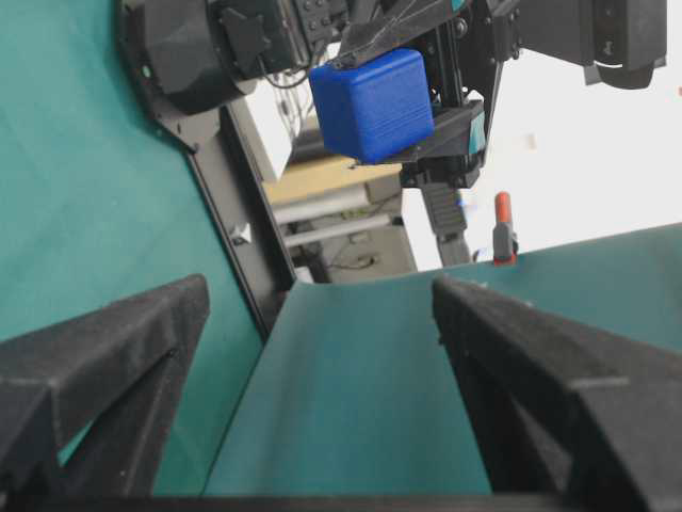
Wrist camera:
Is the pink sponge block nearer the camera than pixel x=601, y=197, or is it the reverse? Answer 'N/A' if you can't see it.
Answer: N/A
